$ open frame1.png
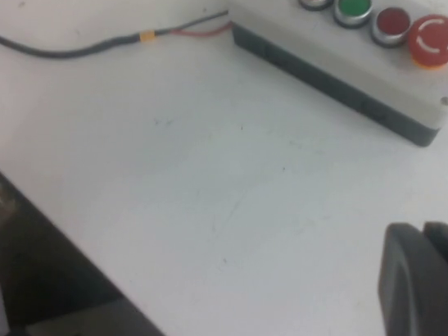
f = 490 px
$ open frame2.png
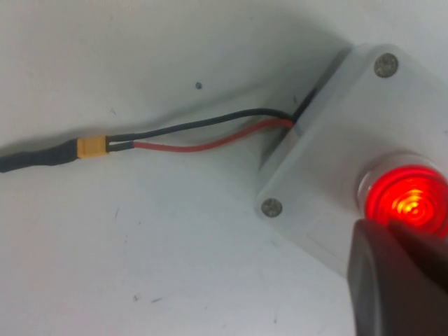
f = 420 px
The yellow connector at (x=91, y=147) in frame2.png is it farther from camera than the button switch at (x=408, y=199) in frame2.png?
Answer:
yes
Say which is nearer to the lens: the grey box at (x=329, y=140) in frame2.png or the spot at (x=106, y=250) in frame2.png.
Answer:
the grey box at (x=329, y=140) in frame2.png
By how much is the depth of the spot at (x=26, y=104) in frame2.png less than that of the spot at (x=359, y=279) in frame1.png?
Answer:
5.8 inches
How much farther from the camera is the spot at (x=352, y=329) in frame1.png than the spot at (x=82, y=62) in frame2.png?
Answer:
5.7 inches
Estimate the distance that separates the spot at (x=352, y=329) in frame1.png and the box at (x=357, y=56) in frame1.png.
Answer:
8.0 inches
